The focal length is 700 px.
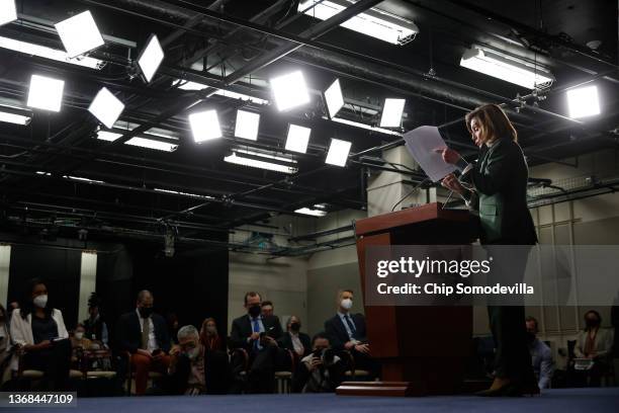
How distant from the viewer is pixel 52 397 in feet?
7.75

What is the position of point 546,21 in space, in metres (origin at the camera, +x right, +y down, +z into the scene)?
(2.26, -1.76, 6.68)

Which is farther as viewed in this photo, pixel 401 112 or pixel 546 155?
pixel 546 155

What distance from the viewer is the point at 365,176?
10484 millimetres

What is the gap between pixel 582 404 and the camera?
5.90 feet

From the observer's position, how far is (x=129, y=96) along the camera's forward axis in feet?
25.9

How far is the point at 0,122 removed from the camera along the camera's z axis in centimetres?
890

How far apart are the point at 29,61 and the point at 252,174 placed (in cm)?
504

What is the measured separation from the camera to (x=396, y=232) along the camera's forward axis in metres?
2.42

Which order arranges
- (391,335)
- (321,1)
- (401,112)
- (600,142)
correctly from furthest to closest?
(600,142) > (401,112) > (321,1) > (391,335)

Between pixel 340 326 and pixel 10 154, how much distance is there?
18.0ft

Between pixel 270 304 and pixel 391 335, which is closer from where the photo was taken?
pixel 391 335

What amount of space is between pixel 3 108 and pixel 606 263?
8210 millimetres

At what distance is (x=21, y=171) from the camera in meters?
9.46

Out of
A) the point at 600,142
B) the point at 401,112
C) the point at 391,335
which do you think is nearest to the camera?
the point at 391,335

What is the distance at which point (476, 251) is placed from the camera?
7.50ft

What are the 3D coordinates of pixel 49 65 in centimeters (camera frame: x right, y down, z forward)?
(-239, -130, 643)

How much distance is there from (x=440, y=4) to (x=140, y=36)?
2850 mm

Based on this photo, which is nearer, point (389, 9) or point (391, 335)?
point (391, 335)

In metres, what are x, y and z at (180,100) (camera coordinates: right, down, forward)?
(-1.38, -1.13, 7.46)

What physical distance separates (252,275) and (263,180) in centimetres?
420

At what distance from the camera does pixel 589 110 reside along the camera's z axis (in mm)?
6789

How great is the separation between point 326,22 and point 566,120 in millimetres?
3715
